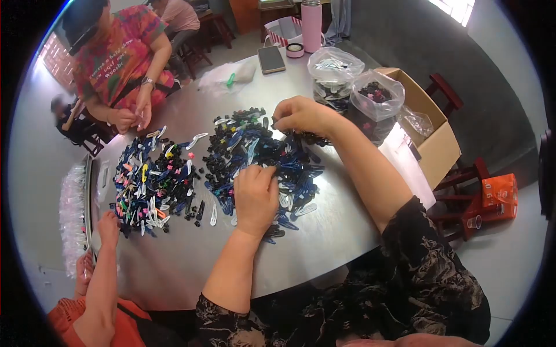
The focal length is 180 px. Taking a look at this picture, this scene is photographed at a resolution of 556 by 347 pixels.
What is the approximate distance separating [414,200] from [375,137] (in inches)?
5.86

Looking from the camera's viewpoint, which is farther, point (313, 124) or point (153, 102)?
point (153, 102)

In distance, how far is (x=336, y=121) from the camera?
27.9cm

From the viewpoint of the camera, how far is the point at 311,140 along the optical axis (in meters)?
0.39

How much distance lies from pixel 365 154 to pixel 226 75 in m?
0.47

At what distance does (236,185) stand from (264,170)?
60mm

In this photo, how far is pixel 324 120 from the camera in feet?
0.92

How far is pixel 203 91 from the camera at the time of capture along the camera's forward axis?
494 millimetres

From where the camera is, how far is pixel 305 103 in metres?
0.28

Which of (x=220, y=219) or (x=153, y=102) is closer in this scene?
(x=220, y=219)

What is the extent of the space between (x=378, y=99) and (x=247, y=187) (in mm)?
292

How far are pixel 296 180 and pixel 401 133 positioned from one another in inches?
12.44

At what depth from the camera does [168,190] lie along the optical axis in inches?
15.02

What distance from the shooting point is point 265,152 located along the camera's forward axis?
389 mm

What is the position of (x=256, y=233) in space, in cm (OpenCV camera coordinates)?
(-4.5, 9.9, 29.4)

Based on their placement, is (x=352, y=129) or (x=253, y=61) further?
(x=253, y=61)

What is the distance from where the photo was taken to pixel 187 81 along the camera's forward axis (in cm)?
166.2

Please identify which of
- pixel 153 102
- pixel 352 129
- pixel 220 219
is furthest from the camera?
pixel 153 102

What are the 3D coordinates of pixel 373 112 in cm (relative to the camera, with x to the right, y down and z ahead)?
(15.7, -10.9, 26.4)

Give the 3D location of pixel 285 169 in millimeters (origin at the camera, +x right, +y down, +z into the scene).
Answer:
(7, -14, 375)

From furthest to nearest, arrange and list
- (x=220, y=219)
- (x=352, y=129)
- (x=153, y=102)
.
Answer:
(x=153, y=102) → (x=220, y=219) → (x=352, y=129)

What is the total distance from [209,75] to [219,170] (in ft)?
1.19

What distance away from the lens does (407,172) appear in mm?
349
